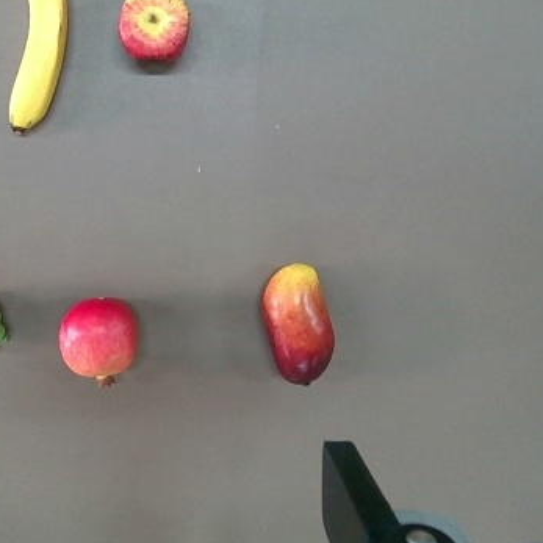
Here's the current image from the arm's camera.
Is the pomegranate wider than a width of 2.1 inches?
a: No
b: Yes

b

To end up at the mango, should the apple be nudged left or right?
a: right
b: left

a

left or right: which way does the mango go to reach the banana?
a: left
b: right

a

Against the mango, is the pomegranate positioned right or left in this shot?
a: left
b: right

a

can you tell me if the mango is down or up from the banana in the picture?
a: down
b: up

a

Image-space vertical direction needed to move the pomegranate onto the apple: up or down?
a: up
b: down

a

